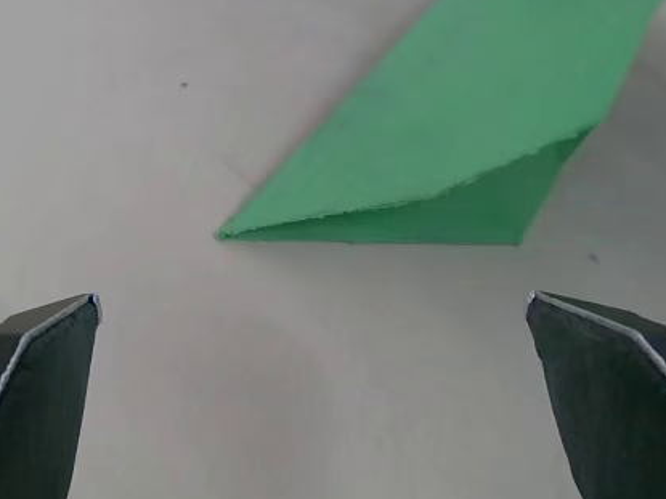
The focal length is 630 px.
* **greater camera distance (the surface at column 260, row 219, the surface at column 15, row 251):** The surface at column 260, row 219.
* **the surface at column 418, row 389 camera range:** 166 mm.
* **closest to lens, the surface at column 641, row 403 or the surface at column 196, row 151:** The surface at column 641, row 403.
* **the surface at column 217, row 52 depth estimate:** 202 mm.
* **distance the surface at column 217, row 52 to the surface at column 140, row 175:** 57 mm.
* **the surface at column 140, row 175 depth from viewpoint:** 169 mm.
